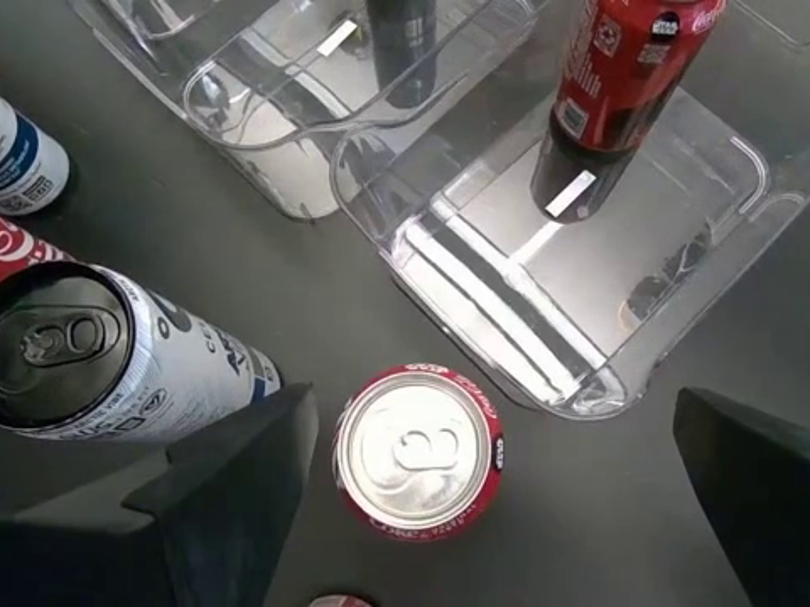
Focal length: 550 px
- Suppose the dark-topped silver can at [49, 353] was accidentally set down in the red can at [415, 454]'s spot. To return it, should it go right or left in this view?
- Left.
- Should someone who says the dark-topped silver can at [49, 353] appears right of the gripper in the wrist camera view be corrected?
- Yes.
